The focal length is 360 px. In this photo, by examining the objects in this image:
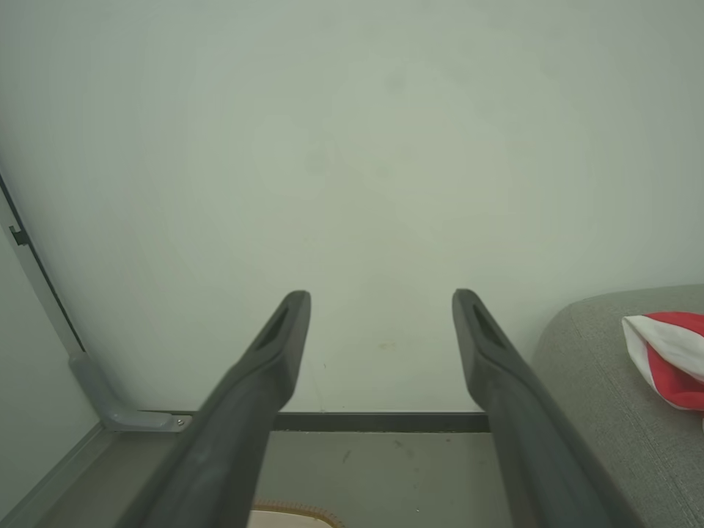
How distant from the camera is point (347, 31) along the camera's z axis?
0.476 meters

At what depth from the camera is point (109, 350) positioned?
797 millimetres

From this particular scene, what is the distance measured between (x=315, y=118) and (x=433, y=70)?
17.2 centimetres

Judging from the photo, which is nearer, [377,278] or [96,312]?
[377,278]

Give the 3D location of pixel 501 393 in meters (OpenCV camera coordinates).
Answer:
(0.031, 0.027, 0.070)

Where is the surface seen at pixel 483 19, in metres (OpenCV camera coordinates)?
(0.159, -0.297, 0.431)

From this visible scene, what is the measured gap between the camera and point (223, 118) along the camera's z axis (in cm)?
55.9

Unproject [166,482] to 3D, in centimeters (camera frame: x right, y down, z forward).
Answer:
(-3.0, 3.5, 5.8)

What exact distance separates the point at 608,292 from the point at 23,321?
3.309ft

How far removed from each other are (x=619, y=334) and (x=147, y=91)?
0.715m

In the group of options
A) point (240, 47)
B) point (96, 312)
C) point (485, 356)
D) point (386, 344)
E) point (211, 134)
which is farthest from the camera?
point (96, 312)

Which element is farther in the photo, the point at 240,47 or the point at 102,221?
the point at 102,221

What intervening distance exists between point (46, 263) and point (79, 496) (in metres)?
0.464

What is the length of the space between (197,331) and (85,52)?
0.474 meters

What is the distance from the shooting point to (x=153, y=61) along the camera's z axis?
0.551m

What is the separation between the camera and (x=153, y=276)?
27.47 inches

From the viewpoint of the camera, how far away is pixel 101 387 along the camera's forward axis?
2.576 feet

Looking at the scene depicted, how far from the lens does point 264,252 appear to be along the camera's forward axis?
62.7cm

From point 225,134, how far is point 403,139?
266mm

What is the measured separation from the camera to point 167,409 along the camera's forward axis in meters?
0.833

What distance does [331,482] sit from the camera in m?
0.631

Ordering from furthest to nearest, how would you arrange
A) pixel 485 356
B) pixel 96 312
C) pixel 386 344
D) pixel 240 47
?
1. pixel 96 312
2. pixel 386 344
3. pixel 240 47
4. pixel 485 356

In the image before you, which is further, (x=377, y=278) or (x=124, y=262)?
(x=124, y=262)
